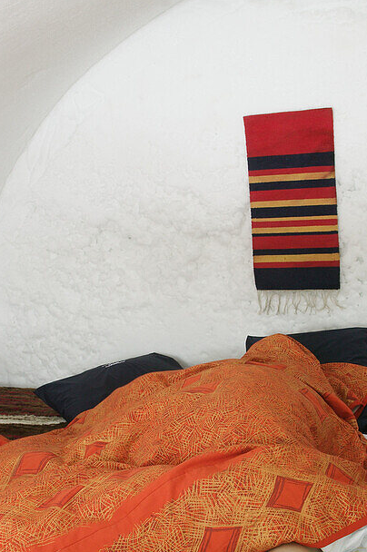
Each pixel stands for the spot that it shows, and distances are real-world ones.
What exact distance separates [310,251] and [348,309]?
310mm

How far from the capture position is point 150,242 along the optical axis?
352 cm

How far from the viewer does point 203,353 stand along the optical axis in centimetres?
347

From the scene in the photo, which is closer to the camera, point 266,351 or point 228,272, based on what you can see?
point 266,351

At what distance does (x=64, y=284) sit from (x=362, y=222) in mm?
1546

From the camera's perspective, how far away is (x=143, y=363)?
3209 mm

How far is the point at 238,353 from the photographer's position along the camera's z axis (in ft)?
11.1

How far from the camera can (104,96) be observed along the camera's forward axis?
3543 millimetres

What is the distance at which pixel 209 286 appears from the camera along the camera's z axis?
3.42 metres

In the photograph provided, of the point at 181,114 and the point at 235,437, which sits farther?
the point at 181,114

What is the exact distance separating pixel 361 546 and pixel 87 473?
67 centimetres

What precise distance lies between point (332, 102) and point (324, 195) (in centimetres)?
38

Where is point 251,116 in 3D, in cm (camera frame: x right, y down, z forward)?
(30, -69, 322)

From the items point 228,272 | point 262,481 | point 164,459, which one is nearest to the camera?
point 262,481

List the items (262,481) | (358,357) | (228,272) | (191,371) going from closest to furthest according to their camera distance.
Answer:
(262,481) → (191,371) → (358,357) → (228,272)

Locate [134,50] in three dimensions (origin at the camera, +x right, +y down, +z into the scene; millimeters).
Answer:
(-219, -1025, 3438)

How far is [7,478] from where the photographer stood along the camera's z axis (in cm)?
183

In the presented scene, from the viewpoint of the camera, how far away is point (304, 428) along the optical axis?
1.80 metres

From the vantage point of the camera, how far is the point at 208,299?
11.3ft

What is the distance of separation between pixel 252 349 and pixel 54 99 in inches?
71.1

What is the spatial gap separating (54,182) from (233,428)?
2.33 m

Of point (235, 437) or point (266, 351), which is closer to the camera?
point (235, 437)

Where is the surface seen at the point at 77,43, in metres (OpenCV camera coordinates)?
(-0.44, -0.98, 3.19)
